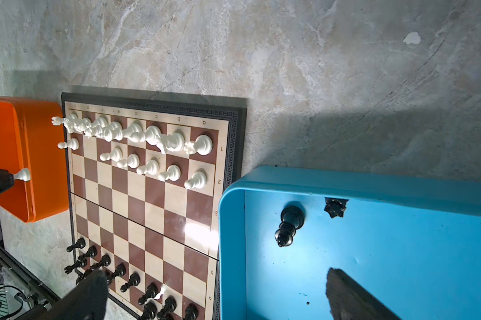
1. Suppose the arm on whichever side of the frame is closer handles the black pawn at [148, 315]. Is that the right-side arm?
No.
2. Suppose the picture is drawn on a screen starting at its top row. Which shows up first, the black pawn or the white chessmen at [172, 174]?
The white chessmen.
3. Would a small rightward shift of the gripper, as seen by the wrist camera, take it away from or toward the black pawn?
Away from.
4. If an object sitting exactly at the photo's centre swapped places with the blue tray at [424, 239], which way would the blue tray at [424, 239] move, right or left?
Left.
